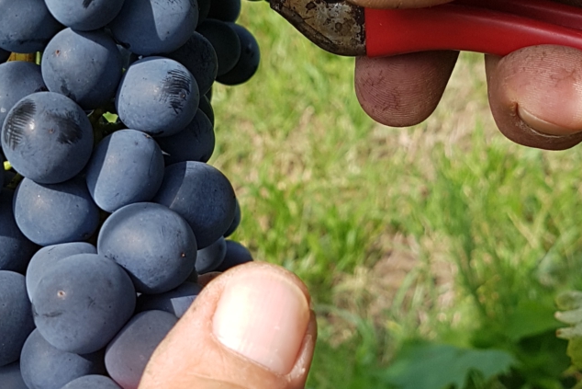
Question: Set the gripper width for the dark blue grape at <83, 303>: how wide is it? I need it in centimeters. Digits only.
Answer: 1.7

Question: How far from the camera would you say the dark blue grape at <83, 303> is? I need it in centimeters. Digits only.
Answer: 22.8

